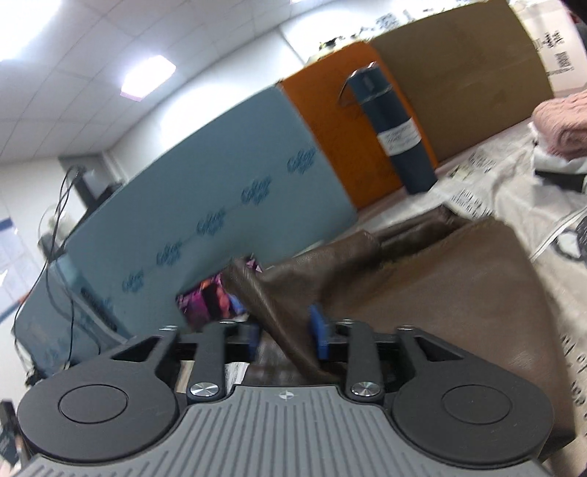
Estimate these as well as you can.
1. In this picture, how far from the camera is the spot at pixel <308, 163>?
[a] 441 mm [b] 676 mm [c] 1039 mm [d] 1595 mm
a
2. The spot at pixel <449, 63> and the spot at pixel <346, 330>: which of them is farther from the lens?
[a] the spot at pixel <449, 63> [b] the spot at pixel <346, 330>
a
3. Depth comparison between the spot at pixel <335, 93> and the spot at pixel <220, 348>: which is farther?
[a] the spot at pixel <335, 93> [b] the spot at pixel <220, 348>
a
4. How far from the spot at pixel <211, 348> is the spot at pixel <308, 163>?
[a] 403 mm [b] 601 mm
a
